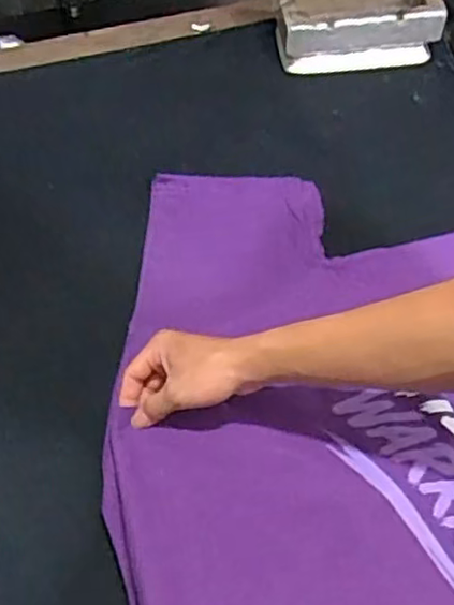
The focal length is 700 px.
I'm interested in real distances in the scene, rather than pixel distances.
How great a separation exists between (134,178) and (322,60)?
1.010 feet

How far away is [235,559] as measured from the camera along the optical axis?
577 mm

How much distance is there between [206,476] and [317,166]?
0.536 metres

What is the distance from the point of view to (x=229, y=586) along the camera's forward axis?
56.4cm

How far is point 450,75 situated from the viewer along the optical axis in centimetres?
98.5

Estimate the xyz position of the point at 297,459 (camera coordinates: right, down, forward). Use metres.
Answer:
(0.063, 0.140, 0.624)

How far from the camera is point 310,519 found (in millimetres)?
595

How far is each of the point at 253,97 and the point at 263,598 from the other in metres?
0.691

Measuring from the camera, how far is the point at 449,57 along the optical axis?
99.6 cm

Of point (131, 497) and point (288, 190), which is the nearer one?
point (131, 497)

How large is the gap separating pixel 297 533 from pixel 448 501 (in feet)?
0.422

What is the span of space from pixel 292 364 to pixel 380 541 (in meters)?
0.169

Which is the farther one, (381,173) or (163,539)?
(381,173)

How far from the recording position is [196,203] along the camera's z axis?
0.836 m

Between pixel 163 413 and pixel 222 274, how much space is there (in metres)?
0.214

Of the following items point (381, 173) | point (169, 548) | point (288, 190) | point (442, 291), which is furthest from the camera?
point (381, 173)

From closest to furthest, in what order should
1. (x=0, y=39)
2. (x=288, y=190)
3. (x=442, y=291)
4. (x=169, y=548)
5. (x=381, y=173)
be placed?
(x=442, y=291) < (x=169, y=548) < (x=288, y=190) < (x=381, y=173) < (x=0, y=39)

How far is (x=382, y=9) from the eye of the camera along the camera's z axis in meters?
1.015

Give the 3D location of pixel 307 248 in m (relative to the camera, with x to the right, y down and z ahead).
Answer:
(0.089, -0.059, 0.792)

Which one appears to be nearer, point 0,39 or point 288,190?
point 288,190

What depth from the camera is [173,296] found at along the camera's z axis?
0.755 meters

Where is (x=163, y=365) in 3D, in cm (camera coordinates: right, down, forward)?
(-5.6, 5.6, 61.9)

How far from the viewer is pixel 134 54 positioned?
3.422ft
